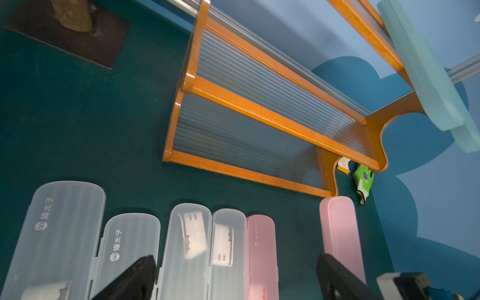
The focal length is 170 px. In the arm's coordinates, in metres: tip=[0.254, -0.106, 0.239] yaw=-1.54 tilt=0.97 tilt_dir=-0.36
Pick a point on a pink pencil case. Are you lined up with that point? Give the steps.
Pink pencil case: at (260, 225)
Where the gripper would land if it went straight down: (172, 241)
Error right in the image ≈ 0.175 m
Error up in the image ≈ 0.026 m
Image right, in the arm's axes = (cos(yaw), sin(yaw)) = (cos(-1.54), sin(-1.54)) = (0.031, -1.000)
Image up, in the arm's axes = (-sin(yaw), cos(yaw)) = (1.000, 0.031)
Move = error right · image right + error up · image up = 0.175 · (0.031, -1.000) + 0.026 · (1.000, 0.031) = (0.031, -0.174) m
New position = tip + move = (0.254, -0.106) + (0.031, -0.174) = (0.285, -0.280) m
Length of the move = √(0.031² + (-0.174)²) = 0.177 m
Lined up (within 0.02 m)? 0.177 ≥ 0.02, so no
